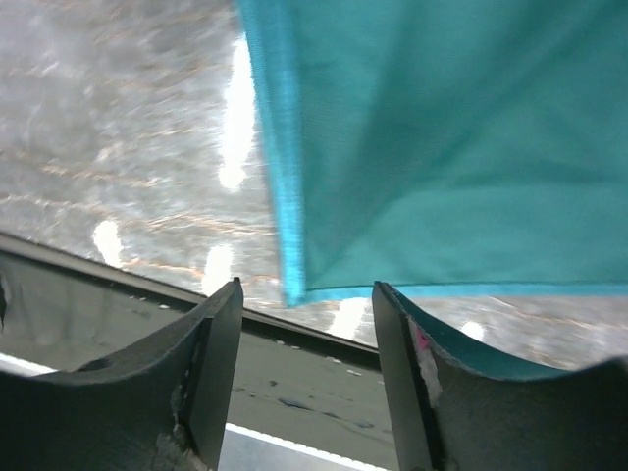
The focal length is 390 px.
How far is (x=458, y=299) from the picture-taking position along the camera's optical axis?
242mm

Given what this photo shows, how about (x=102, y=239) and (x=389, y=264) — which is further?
(x=102, y=239)

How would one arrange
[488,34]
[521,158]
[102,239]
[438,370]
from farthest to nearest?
[102,239] > [521,158] > [488,34] > [438,370]

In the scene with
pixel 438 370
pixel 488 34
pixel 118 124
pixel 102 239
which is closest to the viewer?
pixel 438 370

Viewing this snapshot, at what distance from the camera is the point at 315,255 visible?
0.783ft

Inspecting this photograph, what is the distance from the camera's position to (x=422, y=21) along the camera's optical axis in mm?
168

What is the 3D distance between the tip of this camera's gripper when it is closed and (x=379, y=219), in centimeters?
8.8

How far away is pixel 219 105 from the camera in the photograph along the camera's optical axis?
20.2cm

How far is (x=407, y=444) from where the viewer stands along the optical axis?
102 mm

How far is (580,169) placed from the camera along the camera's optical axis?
0.623 feet

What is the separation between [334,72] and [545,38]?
0.093 meters

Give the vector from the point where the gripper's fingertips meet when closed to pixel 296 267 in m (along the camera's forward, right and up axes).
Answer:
(0.094, -0.008, 0.001)

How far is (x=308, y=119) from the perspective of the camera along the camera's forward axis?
0.198 m

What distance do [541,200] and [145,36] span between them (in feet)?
0.721

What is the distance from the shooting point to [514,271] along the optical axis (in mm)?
224

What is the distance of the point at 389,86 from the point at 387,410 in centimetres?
24.2

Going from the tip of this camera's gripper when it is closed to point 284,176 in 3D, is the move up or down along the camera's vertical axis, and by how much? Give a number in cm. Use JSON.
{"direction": "up", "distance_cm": 5.4}

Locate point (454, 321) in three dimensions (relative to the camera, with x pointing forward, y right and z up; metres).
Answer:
(0.251, 0.093, -0.056)

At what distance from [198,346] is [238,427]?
29.0 cm

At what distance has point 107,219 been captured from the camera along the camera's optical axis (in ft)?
0.825

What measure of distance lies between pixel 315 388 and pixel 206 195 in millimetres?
174

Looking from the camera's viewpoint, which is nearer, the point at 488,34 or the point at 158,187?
the point at 488,34

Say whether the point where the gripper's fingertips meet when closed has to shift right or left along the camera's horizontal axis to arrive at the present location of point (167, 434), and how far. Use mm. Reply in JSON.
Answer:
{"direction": "left", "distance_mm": 26}

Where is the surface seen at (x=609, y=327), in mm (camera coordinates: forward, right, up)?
(235, 184, -56)

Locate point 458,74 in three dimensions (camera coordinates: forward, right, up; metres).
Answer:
(0.177, 0.068, 0.075)

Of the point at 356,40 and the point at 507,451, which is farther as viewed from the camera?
the point at 356,40

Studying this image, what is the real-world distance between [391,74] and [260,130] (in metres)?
0.072
